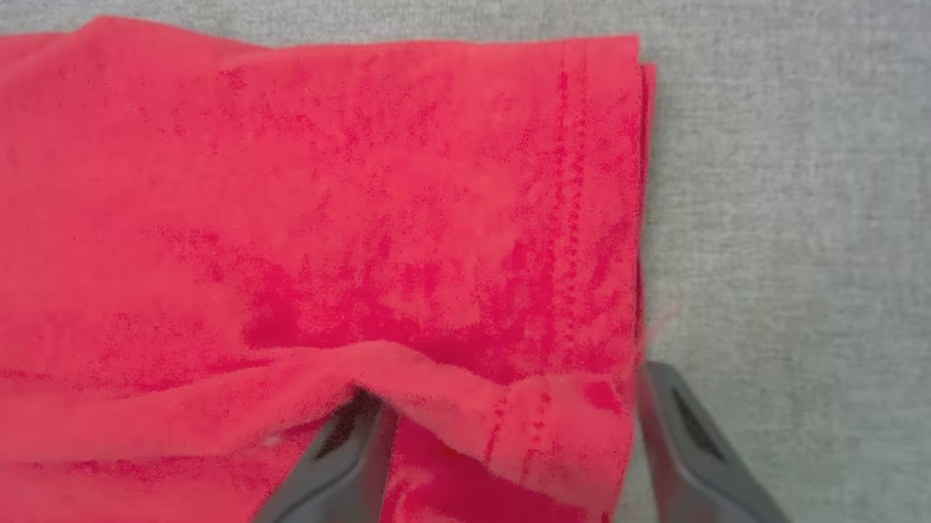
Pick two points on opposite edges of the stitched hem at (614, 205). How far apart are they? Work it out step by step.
Real size ≈ 1.6 cm
Edges: (570, 202), (641, 208)
Size in the image = sqrt((641 - 570)^2 + (208 - 202)^2) = 71 px
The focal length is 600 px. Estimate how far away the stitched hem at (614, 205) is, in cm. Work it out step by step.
Distance = focal length * real size / size in the image = 600 * 1.6 / 71 = 13.5 cm
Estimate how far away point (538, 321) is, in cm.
13.4
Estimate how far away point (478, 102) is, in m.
0.136
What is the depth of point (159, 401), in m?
0.136
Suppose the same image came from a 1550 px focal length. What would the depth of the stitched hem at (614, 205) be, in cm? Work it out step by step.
Distance = focal length * real size / size in the image = 1550 * 1.6 / 71 = 34.9 cm
